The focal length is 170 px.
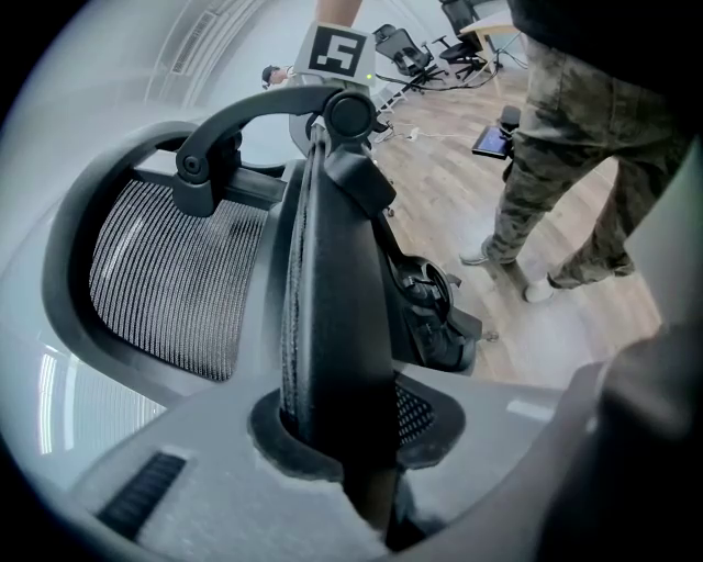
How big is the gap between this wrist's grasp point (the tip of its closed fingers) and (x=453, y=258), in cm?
105.9

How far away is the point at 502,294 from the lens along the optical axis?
2.289 feet

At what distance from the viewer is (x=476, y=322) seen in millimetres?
446

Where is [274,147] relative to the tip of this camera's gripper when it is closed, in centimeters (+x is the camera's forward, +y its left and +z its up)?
(185.1, 117.5, 201.5)

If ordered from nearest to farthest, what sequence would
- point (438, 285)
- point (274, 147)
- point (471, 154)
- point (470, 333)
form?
point (438, 285) < point (470, 333) < point (471, 154) < point (274, 147)

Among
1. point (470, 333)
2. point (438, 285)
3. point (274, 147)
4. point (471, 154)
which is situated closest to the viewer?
point (438, 285)

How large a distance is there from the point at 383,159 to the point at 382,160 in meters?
0.018

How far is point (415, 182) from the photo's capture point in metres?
1.289

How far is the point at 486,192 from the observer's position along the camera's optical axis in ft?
2.762

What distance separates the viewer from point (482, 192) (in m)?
0.858

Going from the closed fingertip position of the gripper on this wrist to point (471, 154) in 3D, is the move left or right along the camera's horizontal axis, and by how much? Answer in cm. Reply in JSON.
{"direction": "right", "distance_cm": 91.5}

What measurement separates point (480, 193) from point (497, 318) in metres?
0.800

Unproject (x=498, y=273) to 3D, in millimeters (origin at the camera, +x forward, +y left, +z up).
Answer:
(738, -796, 27)

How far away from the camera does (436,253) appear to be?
103.5 cm

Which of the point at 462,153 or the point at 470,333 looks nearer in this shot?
the point at 470,333

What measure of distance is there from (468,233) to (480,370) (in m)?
0.798

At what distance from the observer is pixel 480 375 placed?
2.153ft

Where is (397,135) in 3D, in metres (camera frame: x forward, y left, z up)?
(1.644, -0.552, 1.778)

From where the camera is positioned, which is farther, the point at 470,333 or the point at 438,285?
the point at 470,333

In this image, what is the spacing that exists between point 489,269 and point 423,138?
149.1 centimetres

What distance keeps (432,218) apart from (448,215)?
0.403ft

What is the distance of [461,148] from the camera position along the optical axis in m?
1.005

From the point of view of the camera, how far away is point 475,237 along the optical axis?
2.830ft

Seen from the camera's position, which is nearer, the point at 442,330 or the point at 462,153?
the point at 442,330

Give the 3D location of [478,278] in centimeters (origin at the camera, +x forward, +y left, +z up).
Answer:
(81.5, -71.7, 0.3)

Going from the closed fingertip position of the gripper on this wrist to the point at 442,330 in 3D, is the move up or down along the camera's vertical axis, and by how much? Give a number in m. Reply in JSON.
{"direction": "down", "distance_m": 0.080}

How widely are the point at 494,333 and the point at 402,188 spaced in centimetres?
134.9
